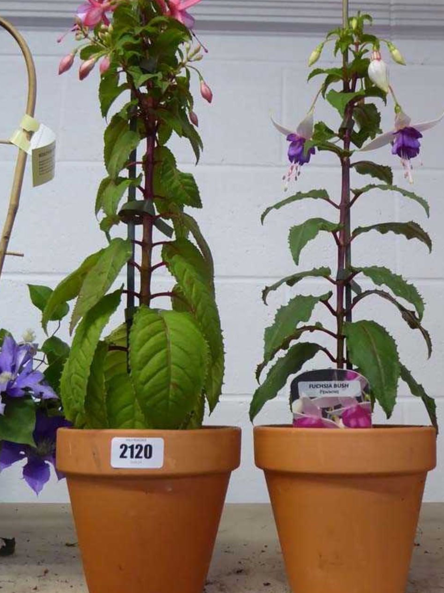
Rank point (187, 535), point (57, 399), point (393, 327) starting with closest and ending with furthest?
1. point (187, 535)
2. point (57, 399)
3. point (393, 327)

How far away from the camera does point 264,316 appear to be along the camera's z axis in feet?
5.33

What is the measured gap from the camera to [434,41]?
5.59 feet

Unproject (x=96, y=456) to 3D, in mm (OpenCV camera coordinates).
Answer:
(-126, 162, 724)

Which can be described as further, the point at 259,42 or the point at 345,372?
the point at 259,42

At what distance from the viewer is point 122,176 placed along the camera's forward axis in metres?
1.11

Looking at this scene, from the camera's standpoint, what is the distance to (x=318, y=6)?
5.58ft

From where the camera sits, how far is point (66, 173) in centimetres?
167

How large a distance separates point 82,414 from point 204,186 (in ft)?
3.20

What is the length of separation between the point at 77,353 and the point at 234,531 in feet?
1.83

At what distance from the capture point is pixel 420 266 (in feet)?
5.37

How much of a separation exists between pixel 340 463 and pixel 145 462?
7.8 inches

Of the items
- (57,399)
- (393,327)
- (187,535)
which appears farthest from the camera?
(393,327)

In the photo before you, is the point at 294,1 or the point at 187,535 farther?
the point at 294,1

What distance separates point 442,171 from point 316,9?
0.50 m

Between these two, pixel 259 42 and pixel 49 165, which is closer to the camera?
pixel 49 165

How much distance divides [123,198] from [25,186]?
0.55 metres

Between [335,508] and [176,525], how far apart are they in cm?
17

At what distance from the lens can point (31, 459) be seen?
916 mm

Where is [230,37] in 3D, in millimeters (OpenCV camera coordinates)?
(20, -637, 1727)

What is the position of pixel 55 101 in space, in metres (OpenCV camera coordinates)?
(-0.40, -0.46, 1.70)

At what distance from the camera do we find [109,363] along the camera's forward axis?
814 millimetres

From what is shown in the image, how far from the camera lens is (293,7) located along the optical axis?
67.0 inches
